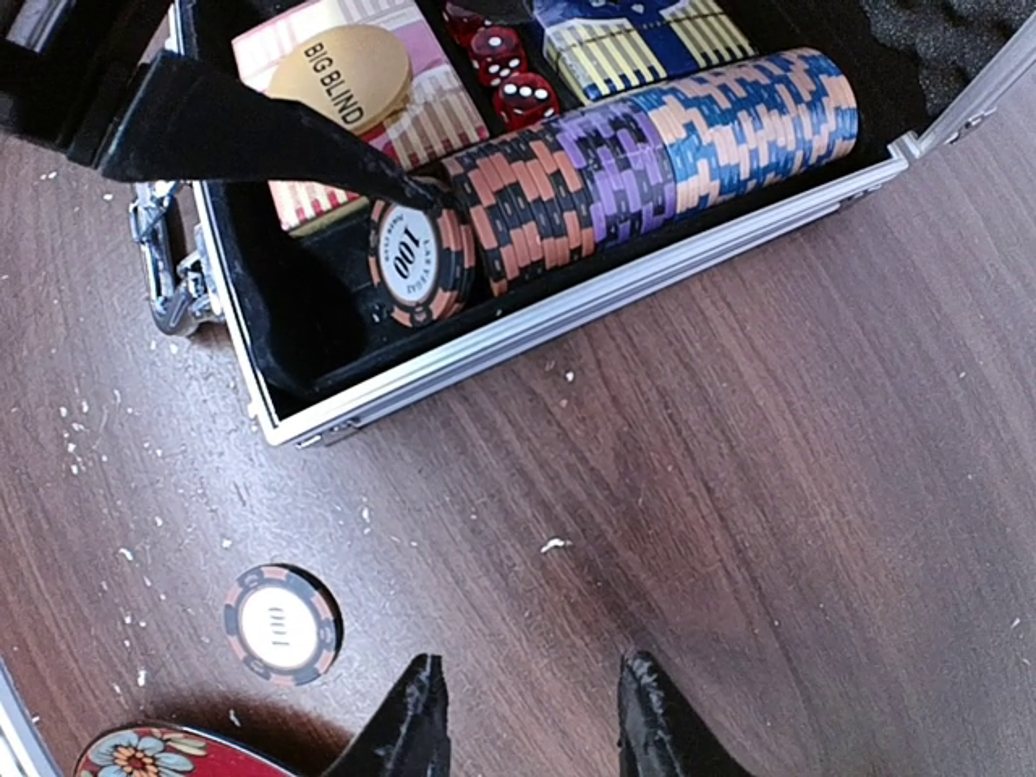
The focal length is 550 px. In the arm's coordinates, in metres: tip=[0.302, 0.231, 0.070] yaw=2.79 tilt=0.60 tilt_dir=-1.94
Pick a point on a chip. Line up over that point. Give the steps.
Chip: pixel (282, 619)
Spot straight below the gripper: (532, 610)
Gap right in the image: about -0.078 m
Gap up in the image: about -0.006 m
Image right, in the arm's axes = (cos(yaw), sin(yaw)) = (cos(2.79), sin(2.79)) = (-0.939, 0.344)
Image up, in the arm's axes = (-sin(yaw), cos(yaw)) = (-0.344, -0.939)
Move = gap right * image right + gap up * image up = -0.078 * (-0.939, 0.344) + (-0.006) * (-0.344, -0.939) = (0.075, -0.021) m
Target = tip + move = (0.302, 0.231) + (0.075, -0.021) = (0.377, 0.210) m
Distance to move = sqrt(0.075^2 + (-0.021)^2) = 0.078 m
Already lined up (within 0.02 m)? 0.078 >= 0.02, so no
